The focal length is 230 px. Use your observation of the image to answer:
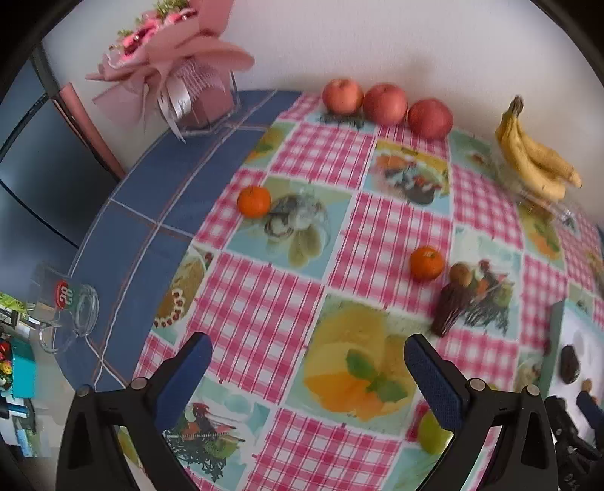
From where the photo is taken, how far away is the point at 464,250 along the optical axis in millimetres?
225

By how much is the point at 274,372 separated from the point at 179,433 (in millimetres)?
136

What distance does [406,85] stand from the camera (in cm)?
30.3

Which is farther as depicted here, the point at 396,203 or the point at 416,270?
the point at 396,203

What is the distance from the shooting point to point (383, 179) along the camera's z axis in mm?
270

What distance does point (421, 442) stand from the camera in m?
0.139

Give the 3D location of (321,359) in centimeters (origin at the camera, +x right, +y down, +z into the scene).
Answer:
(1.4, 8.6, 20.0)

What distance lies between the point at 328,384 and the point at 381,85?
422 mm

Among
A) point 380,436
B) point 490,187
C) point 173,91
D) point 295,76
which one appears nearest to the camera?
point 380,436

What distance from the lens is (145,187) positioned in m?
0.323

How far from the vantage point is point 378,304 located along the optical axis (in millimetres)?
215

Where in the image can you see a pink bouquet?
(177, 57)

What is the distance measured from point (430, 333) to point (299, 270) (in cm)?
14.8

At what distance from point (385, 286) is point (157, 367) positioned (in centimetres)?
26.5

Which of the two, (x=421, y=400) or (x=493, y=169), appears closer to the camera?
(x=421, y=400)

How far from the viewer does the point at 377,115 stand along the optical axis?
30.3cm

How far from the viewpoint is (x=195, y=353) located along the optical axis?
8.7 cm

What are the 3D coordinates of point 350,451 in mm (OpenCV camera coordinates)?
(41, 172, 160)
